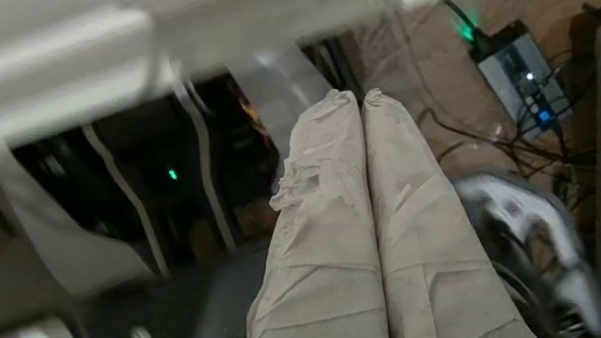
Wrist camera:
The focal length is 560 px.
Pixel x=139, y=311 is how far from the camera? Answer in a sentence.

From where the picture was taken, pixel x=139, y=311 is about 334 millimeters away.

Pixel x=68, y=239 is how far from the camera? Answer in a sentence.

From where the picture was taken, pixel x=68, y=239 is about 866 millimeters away.

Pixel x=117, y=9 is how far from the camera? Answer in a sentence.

From where the picture was taken, pixel x=117, y=9 is about 337 millimeters away.

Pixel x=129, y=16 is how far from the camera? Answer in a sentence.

From where the picture was taken, pixel x=129, y=16 is about 332 millimeters away.

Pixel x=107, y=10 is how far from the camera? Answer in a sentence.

From where the picture was taken, pixel x=107, y=10 is about 338 millimeters away.

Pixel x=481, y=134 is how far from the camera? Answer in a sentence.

From where the picture was taken, pixel x=481, y=134 is about 1003 millimeters away.

